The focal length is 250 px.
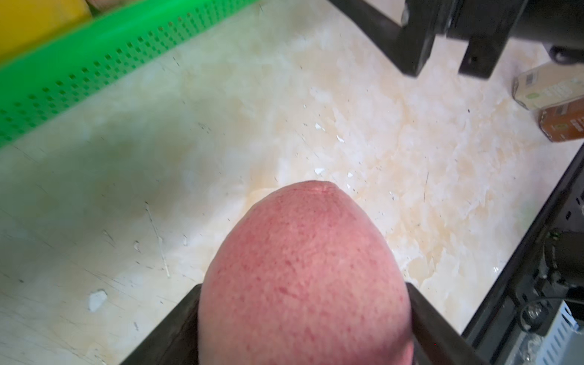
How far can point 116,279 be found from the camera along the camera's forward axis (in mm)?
196

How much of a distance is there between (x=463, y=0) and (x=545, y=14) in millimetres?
41

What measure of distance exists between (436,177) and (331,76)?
169 millimetres

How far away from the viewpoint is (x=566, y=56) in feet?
0.37

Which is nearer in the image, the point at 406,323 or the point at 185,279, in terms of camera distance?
the point at 406,323

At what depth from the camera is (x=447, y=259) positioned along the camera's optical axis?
28.8cm

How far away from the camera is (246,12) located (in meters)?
0.24

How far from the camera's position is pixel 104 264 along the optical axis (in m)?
0.19

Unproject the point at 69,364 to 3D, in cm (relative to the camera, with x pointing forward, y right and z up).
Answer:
(18.5, -15.1, -11.5)

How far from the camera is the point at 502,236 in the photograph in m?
0.32

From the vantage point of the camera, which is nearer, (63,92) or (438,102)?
(63,92)

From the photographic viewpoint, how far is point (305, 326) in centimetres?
6.5

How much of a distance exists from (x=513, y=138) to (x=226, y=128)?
391mm

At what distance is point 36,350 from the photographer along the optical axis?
181 mm

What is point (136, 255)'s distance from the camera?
20.0 cm

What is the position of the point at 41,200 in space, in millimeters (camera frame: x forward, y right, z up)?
(185, -179, -11)

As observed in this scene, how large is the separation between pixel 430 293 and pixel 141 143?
31.6 centimetres

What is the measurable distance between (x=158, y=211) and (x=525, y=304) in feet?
1.35

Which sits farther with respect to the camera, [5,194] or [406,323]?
[5,194]

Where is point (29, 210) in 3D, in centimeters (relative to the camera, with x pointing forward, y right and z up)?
(18.3, -18.4, -1.7)

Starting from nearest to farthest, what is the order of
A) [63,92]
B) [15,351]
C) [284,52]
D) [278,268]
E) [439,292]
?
[278,268], [63,92], [15,351], [284,52], [439,292]

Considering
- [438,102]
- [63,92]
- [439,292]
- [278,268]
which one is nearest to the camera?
[278,268]

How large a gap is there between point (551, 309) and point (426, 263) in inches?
7.22
